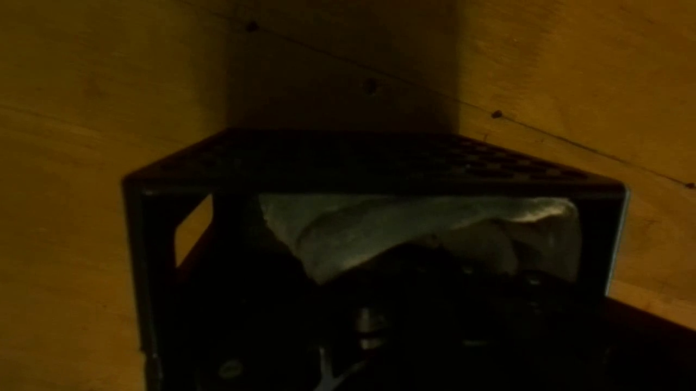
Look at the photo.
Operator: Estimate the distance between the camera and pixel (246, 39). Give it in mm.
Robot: 212 mm
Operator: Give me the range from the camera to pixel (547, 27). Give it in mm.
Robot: 226 mm
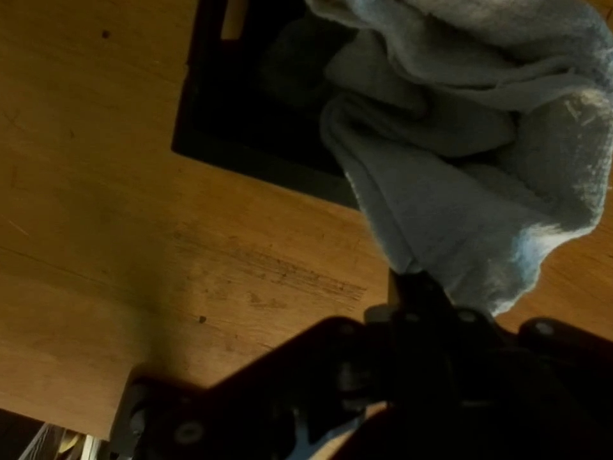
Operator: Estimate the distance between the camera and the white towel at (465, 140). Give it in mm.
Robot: 175 mm
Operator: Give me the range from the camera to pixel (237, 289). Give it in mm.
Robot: 341 mm
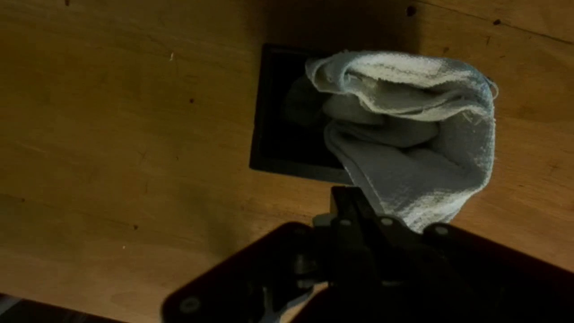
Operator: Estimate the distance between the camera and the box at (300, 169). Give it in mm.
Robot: 209 mm
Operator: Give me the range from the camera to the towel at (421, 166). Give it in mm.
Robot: 203 mm
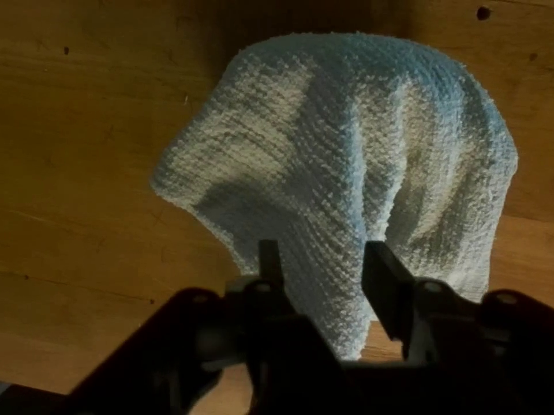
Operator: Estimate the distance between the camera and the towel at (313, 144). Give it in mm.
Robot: 194 mm
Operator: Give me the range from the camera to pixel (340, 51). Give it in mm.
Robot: 191 mm
